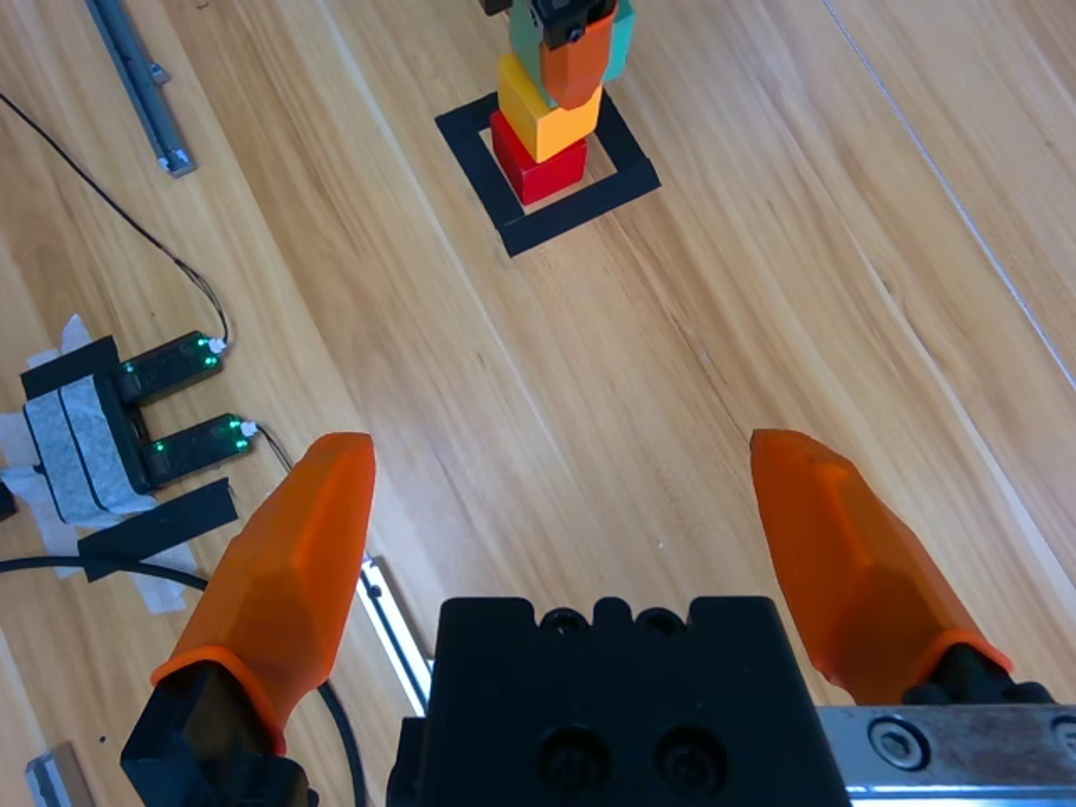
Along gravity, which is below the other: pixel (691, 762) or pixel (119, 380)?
Pixel (119, 380).
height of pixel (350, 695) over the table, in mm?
0 mm.
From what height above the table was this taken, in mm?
371 mm.
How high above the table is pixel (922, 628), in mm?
274 mm.
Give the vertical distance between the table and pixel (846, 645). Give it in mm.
261 mm.
